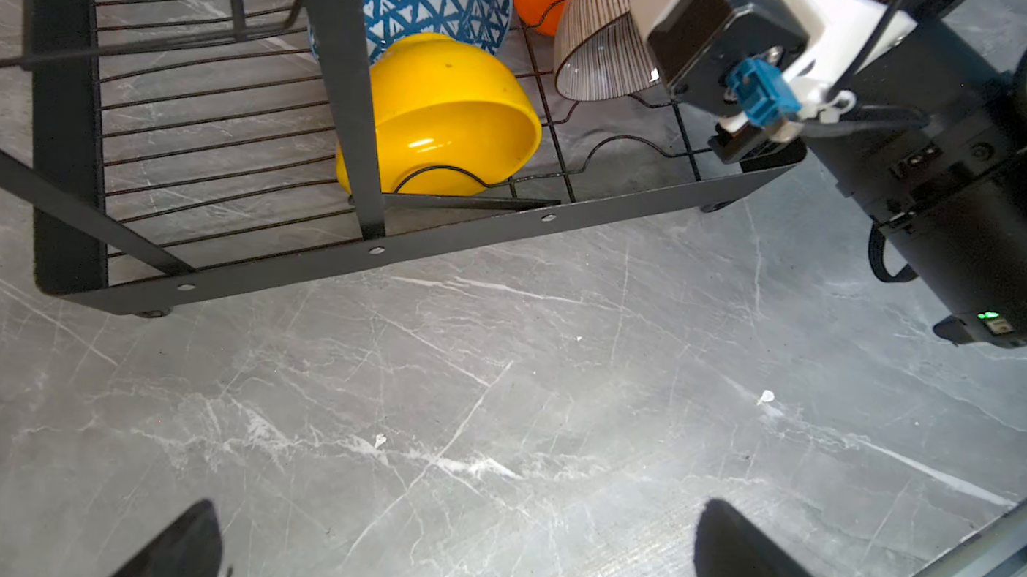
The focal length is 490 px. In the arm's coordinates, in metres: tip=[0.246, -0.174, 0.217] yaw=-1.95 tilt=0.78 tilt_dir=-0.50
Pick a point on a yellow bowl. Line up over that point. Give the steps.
Yellow bowl: at (467, 134)
Going straight down, the gripper lands at: (425, 451)
Offset right in the image: about 0.019 m
Offset up in the image: about 0.166 m
Image right, in the arm's axes = (cos(yaw), sin(yaw)) = (cos(-1.95), sin(-1.95)) = (-0.370, -0.929)
Image up, in the arm's axes = (-sin(yaw), cos(yaw)) = (0.929, -0.370)
Move = offset right * image right + offset up * image up = 0.019 * (-0.370, -0.929) + 0.166 * (0.929, -0.370) = (0.147, -0.079) m
Target = tip + move = (0.246, -0.174) + (0.147, -0.079) = (0.393, -0.253) m
Length of the move = sqrt(0.147^2 + (-0.079)^2) = 0.167 m
Lined up already (within 0.02 m)? 0.167 >= 0.02, so no
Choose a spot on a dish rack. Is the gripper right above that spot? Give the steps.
Dish rack: at (194, 119)
Going straight down, the gripper lands at: (425, 451)
Offset right in the image: about -0.156 m
Offset up in the image: about 0.194 m
Image right, in the arm's axes = (cos(yaw), sin(yaw)) = (cos(-1.95), sin(-1.95)) = (-0.370, -0.929)
Image up, in the arm's axes = (-sin(yaw), cos(yaw)) = (0.929, -0.370)
Move = offset right * image right + offset up * image up = -0.156 * (-0.370, -0.929) + 0.194 * (0.929, -0.370) = (0.238, 0.073) m
Target = tip + move = (0.246, -0.174) + (0.238, 0.073) = (0.484, -0.101) m
Length of the move = sqrt(0.238^2 + 0.073^2) = 0.249 m
Lined up (within 0.02 m)? 0.249 >= 0.02, so no
